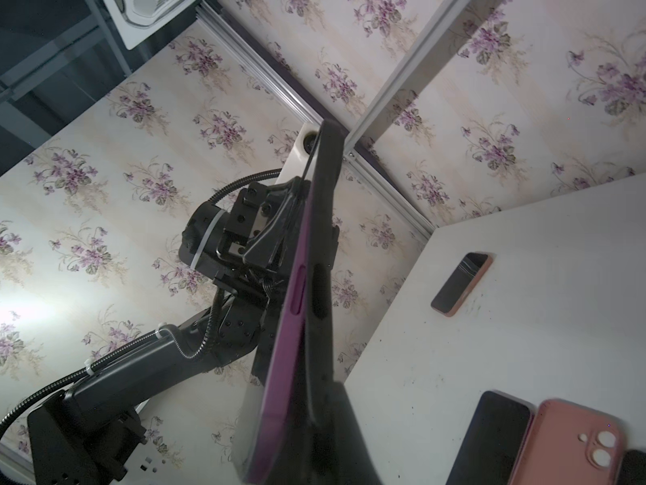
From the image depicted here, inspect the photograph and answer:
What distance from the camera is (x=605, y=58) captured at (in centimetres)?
39.9

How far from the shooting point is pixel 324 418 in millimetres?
74

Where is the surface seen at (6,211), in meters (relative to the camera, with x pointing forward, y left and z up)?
(0.607, 0.721, 0.067)

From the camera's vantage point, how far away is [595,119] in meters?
0.448

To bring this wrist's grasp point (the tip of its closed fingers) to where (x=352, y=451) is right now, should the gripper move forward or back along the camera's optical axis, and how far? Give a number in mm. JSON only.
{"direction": "back", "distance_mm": 31}

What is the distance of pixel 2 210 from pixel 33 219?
0.059 m

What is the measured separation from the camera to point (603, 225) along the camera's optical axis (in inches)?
16.57

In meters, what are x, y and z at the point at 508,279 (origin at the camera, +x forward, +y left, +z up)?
(0.505, -0.339, -0.063)

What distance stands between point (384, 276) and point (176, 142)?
0.709m

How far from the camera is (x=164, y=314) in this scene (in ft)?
2.227

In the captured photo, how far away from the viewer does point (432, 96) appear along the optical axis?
2.040 feet

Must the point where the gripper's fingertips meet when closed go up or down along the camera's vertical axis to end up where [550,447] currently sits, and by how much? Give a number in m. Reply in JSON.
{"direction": "down", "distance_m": 0.159}

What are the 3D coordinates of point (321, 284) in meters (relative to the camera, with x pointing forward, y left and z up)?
(0.102, 0.001, -0.015)

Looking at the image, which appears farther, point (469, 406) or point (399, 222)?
point (399, 222)

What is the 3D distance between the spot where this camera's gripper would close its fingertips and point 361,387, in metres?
0.630

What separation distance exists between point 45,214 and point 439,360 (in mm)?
919

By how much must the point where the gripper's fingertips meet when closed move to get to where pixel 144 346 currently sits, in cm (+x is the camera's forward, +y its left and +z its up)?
(23.2, 21.4, -6.8)

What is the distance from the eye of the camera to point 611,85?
41.1cm

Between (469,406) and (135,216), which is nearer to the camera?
(469,406)

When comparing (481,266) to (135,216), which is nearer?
(481,266)

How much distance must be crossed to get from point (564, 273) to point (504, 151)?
28.1cm

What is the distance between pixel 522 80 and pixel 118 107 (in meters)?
0.921

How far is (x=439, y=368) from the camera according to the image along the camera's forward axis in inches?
19.68

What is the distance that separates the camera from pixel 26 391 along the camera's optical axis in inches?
22.68

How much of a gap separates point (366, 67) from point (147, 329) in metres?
0.812

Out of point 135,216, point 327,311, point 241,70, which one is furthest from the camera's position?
point 241,70

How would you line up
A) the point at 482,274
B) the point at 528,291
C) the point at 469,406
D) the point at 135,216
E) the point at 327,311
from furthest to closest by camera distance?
the point at 135,216
the point at 482,274
the point at 528,291
the point at 469,406
the point at 327,311
